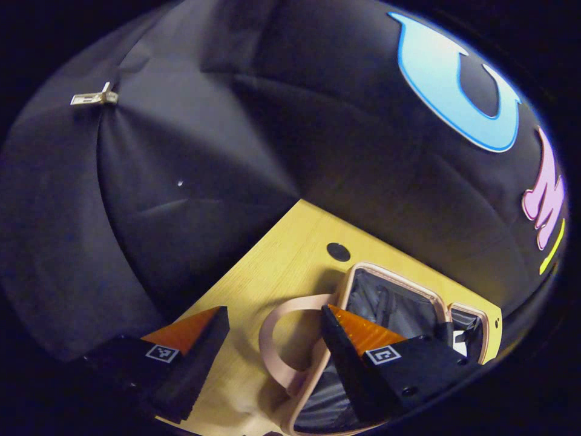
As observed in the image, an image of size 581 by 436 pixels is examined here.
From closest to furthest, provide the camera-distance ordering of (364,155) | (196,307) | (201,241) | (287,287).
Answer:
(196,307)
(287,287)
(364,155)
(201,241)

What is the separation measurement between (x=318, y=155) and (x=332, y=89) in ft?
0.541

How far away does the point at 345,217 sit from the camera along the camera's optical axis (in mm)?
483

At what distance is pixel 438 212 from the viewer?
0.335 meters

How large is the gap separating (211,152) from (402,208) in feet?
1.412

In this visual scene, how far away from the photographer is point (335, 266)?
0.362m

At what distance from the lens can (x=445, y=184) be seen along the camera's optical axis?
0.950ft

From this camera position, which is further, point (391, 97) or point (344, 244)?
point (344, 244)

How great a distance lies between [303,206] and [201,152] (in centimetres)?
28.4

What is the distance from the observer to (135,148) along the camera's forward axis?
0.262 m

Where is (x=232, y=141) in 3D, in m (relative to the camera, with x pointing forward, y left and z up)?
(0.369, 0.119, 0.183)

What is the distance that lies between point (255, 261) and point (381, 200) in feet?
0.983

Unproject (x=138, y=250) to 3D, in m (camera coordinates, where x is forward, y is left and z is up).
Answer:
(0.318, 0.323, -0.077)

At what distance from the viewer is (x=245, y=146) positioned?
38.7 centimetres

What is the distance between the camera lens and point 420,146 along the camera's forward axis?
27.1 centimetres

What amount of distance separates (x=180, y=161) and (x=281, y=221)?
263mm

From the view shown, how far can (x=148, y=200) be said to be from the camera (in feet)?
1.088

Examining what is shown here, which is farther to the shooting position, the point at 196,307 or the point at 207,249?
the point at 207,249

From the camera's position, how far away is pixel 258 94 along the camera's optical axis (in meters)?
0.320

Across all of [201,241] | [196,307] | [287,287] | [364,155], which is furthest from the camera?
[201,241]

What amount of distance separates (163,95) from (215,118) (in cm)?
13.4

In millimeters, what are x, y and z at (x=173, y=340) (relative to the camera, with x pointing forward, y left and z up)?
(72, 63, -75)

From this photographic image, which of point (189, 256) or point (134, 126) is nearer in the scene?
point (134, 126)
